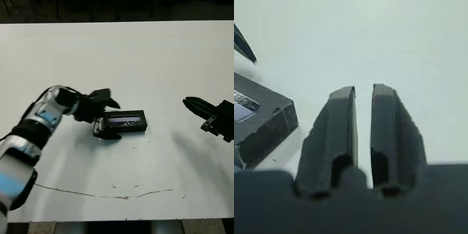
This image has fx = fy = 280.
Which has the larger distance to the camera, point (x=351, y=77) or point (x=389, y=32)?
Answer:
The more distant is point (x=389, y=32).
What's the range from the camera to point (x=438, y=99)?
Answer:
234mm from the camera.
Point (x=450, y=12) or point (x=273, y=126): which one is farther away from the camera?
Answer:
Point (x=450, y=12) is the more distant one.
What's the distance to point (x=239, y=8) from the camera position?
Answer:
Looks like 396mm.
